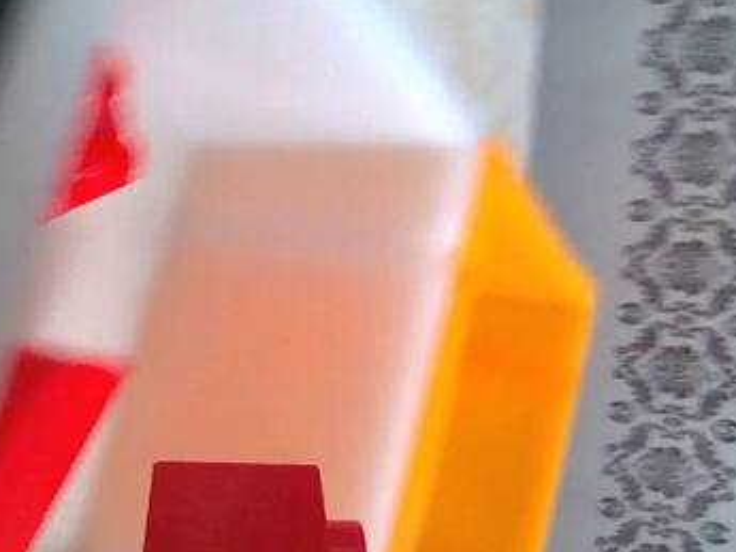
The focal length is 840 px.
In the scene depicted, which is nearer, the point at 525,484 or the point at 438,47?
the point at 525,484

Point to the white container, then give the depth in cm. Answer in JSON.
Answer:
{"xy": [295, 322], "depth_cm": 19.9}

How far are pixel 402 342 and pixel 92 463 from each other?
0.286 ft

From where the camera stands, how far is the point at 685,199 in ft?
1.595

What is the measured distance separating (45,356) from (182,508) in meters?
0.083

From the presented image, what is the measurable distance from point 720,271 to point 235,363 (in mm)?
356

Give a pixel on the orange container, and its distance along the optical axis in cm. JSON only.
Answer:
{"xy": [508, 406], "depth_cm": 29.8}

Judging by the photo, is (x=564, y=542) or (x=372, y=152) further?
(x=564, y=542)

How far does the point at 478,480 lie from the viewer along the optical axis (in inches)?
11.70

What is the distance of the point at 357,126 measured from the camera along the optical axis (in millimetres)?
199

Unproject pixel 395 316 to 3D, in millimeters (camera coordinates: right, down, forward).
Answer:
(6, 9, 188)

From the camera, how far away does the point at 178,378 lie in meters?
0.209

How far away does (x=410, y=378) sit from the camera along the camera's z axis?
184mm

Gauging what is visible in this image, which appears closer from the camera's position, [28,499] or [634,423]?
[28,499]

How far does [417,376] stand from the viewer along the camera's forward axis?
18.5cm

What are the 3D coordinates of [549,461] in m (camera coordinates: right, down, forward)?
(0.061, 0.063, 0.292)

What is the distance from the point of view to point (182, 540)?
82mm

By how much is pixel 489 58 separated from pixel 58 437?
30.0 centimetres

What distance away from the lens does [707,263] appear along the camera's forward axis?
483 millimetres
